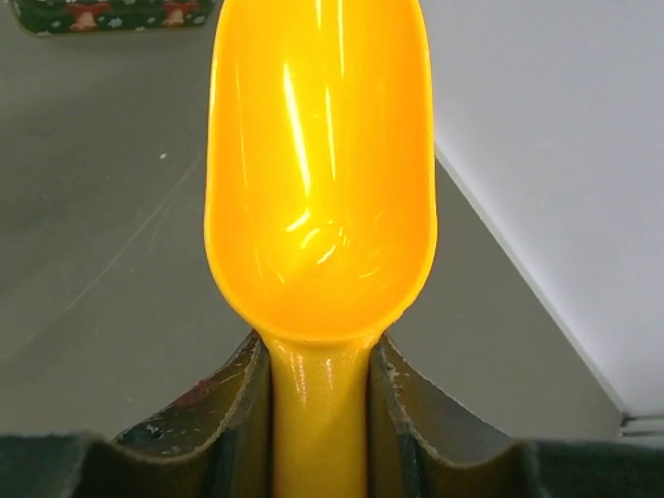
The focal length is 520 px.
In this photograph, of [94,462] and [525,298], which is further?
[525,298]

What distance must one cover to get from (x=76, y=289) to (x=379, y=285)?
0.321 m

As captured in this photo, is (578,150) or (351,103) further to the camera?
(578,150)

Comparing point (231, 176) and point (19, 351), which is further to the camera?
point (19, 351)

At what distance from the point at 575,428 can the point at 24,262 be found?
0.613 m

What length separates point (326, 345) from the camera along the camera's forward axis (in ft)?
0.376

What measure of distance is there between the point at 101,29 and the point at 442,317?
429 millimetres

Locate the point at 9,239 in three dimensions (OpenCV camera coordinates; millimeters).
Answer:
(-226, -7, 364)

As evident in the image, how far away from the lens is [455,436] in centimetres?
7.4

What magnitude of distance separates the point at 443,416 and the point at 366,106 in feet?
0.307

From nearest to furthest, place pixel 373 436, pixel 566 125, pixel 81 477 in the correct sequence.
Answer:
pixel 81 477
pixel 373 436
pixel 566 125

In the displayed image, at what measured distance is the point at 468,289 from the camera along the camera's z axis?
0.599m

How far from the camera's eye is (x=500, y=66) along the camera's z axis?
0.576m

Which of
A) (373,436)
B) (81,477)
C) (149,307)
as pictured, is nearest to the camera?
(81,477)

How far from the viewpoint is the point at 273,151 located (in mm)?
141

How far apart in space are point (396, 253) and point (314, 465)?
5.3 cm

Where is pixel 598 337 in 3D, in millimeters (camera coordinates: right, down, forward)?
(355, 118, 682)

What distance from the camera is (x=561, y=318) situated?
680 millimetres

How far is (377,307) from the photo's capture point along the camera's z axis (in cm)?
12.0

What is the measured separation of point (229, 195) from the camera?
0.134 metres

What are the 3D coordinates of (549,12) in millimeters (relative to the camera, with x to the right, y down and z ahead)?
(219, -238, 520)

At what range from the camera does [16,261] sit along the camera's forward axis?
1.186 feet

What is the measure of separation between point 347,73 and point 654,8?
18.18 inches
